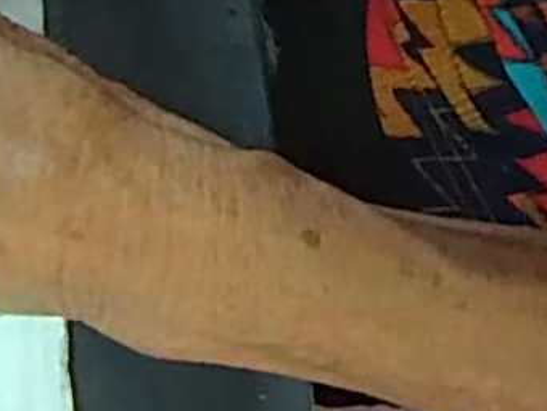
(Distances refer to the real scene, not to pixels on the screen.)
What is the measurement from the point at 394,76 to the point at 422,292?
0.518ft

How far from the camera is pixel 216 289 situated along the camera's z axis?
181mm

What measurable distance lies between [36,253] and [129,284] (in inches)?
0.75

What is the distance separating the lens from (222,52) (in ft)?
0.749

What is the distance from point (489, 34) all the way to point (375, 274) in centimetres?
13.5

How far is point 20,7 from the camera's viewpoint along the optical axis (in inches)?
8.71

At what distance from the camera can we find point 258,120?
22.5 centimetres

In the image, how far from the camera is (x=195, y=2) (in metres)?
0.229

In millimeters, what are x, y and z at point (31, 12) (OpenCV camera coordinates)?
(-58, -47, 220)

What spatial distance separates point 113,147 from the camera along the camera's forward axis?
0.173 metres

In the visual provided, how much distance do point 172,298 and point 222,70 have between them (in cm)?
6.9

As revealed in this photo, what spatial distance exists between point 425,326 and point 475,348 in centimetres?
1.1

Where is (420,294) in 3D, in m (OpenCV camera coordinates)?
(0.028, 0.017, 0.189)

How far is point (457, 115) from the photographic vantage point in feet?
1.054

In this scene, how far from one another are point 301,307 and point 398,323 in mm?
20

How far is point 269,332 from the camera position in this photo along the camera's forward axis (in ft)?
0.623

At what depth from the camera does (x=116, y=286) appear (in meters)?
0.180

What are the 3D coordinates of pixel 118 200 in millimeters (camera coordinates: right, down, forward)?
(-28, -1, 171)
